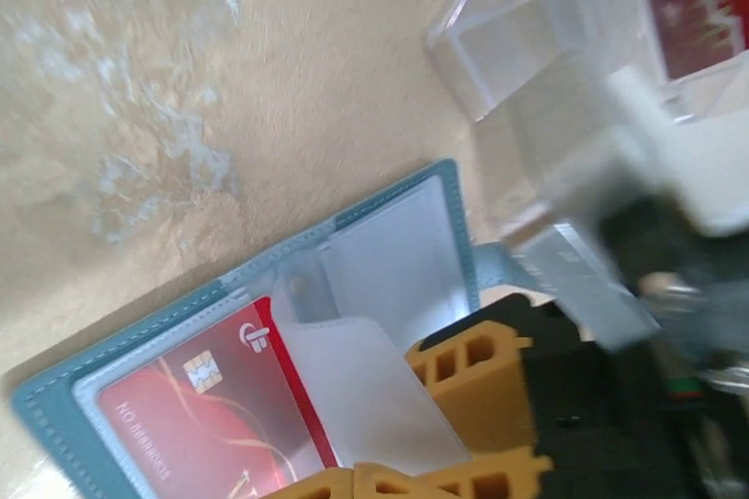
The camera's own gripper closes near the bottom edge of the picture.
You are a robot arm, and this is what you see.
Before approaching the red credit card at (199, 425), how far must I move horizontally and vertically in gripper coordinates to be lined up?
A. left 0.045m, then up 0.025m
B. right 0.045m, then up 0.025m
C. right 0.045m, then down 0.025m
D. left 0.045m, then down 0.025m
D. left 0.045m, then down 0.025m
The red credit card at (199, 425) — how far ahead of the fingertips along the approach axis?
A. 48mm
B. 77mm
A. 48mm
